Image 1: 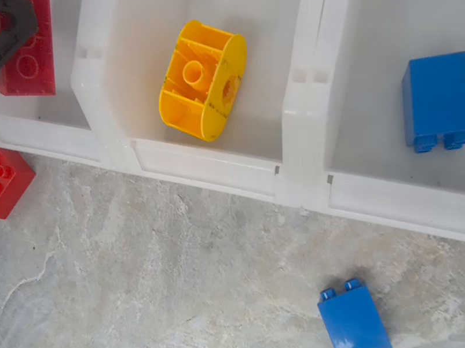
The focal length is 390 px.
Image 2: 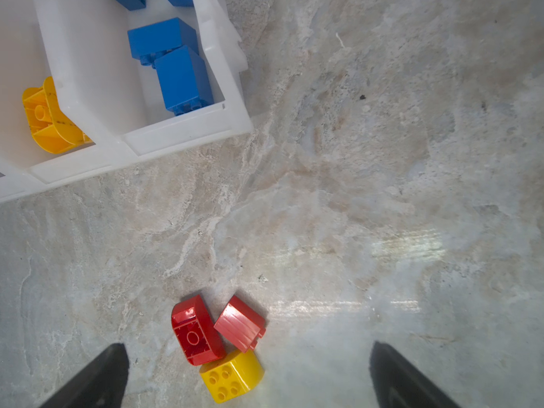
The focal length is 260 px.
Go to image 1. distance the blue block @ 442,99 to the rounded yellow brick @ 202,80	13.2 centimeters.
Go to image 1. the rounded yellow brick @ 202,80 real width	4.6 centimeters.
